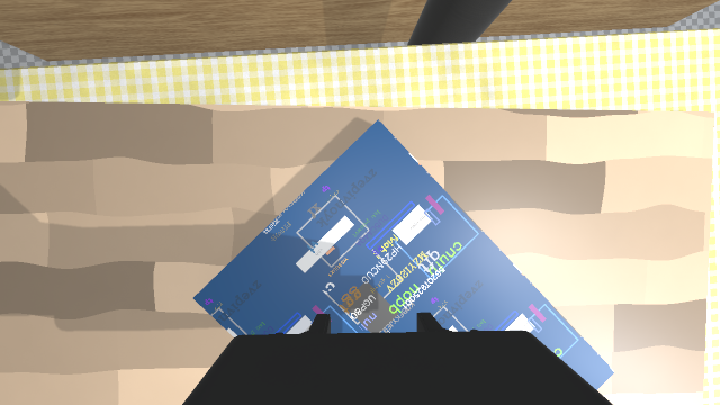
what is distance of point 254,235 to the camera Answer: 21.5 centimetres
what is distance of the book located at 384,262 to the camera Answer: 20.2 centimetres
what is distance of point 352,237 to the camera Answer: 20.0 centimetres
